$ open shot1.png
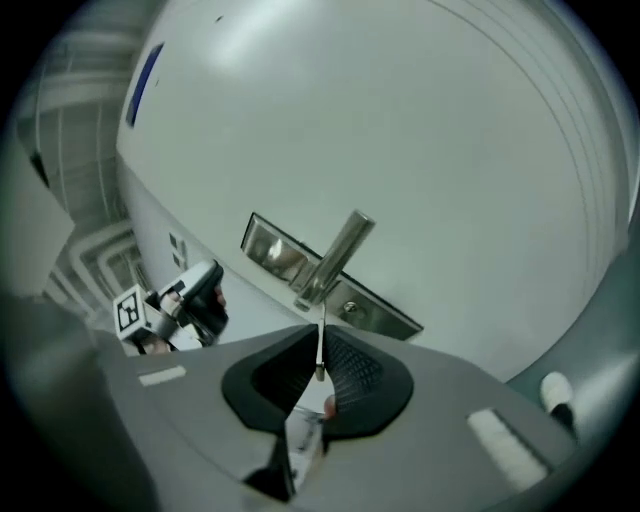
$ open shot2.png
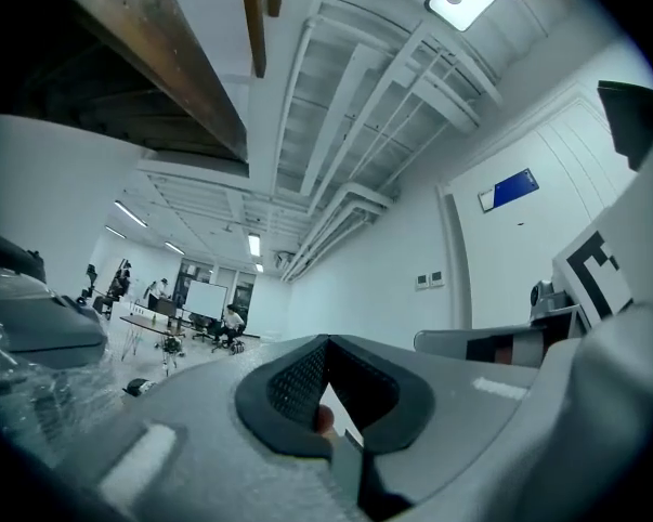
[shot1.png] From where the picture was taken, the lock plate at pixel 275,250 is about 21.4 cm away.
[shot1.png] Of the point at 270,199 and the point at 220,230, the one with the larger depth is the point at 220,230.
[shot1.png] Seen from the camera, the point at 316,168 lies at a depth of 16.3 cm.
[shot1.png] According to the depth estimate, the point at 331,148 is 15.1 cm from the camera.
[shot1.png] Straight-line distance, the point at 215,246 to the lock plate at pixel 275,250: 13.6 cm.
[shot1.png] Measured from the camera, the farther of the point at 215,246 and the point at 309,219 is the point at 215,246.
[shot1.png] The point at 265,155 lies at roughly 16.4 cm from the camera.
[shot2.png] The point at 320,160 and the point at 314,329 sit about 236.2 cm from each other.
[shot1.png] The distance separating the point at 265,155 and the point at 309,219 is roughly 10.1 cm.
